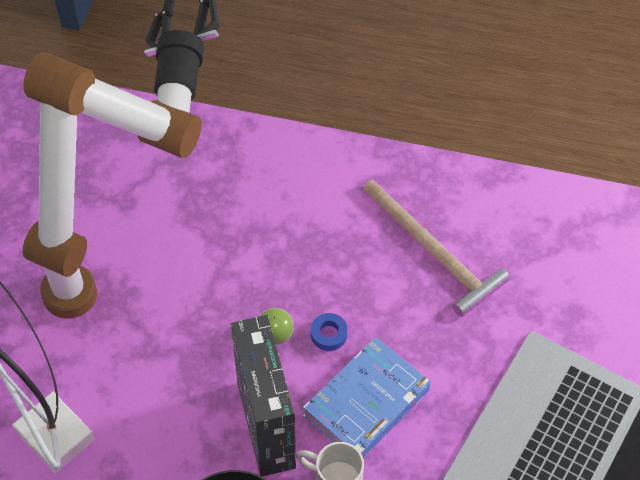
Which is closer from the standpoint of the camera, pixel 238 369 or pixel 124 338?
pixel 238 369

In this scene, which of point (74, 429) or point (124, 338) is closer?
point (74, 429)

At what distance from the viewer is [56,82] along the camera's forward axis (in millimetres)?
1765

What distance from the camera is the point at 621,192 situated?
2.253 meters

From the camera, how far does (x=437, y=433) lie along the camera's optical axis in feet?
6.559

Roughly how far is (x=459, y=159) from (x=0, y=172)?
836 millimetres

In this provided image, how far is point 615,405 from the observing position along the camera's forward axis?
201.4 cm

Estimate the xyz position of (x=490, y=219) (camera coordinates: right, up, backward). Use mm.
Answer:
(303, 36, -2220)

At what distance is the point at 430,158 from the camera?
2.290 metres

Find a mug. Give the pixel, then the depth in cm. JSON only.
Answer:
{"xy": [335, 462], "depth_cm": 196.7}

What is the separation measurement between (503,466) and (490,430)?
63 millimetres

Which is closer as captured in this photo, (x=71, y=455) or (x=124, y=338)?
(x=71, y=455)

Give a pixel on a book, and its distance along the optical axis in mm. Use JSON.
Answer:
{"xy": [367, 397], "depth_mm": 1996}

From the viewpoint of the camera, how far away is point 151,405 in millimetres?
2022

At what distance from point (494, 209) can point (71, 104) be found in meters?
0.818

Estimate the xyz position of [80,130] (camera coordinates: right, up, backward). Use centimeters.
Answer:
(-44.4, 20.3, -231.9)

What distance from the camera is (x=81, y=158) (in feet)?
7.494

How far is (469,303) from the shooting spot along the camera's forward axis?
6.887 ft

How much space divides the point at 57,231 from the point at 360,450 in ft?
1.909
